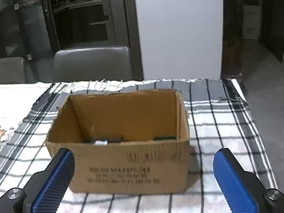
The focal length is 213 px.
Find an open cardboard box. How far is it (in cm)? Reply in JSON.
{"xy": [124, 164], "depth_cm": 32.2}
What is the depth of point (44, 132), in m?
0.569
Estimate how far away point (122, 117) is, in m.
0.453
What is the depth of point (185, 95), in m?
0.671
